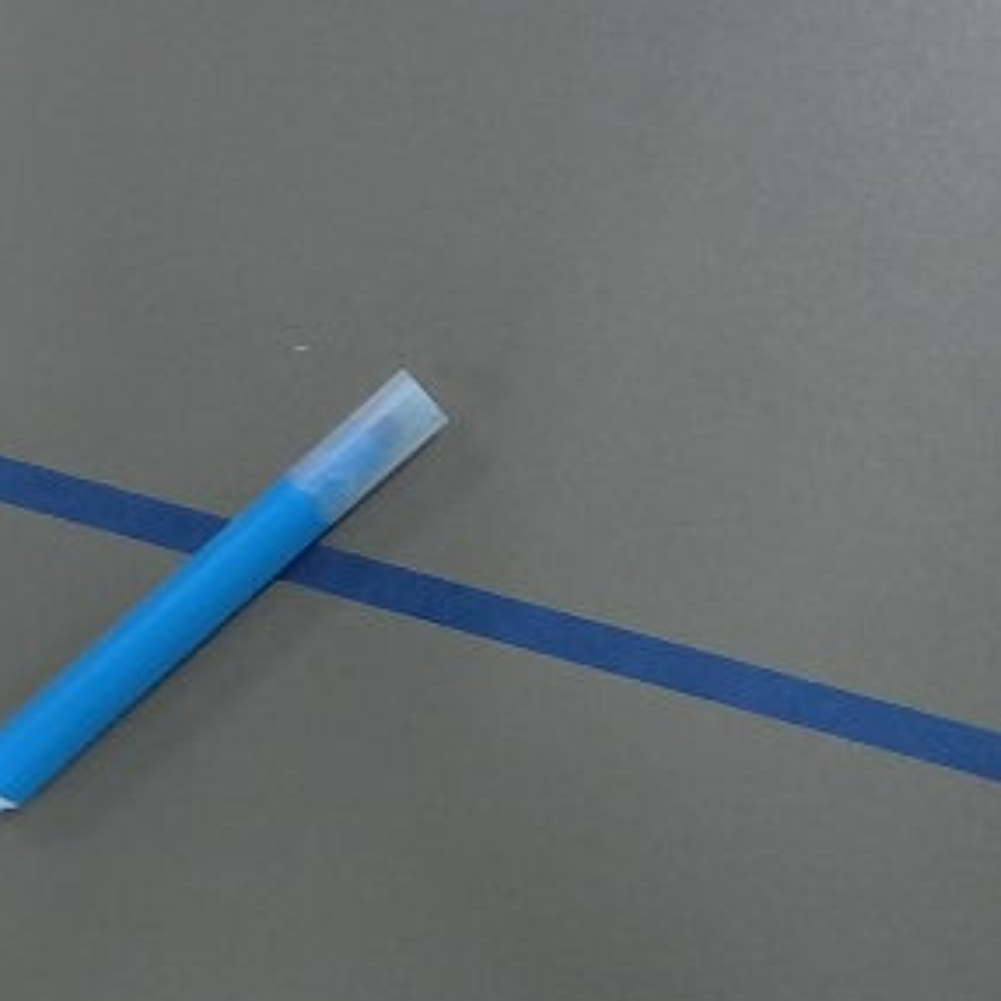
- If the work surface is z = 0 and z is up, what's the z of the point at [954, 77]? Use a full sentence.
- Relative to the work surface, the height of the point at [954, 77] is 0 millimeters.
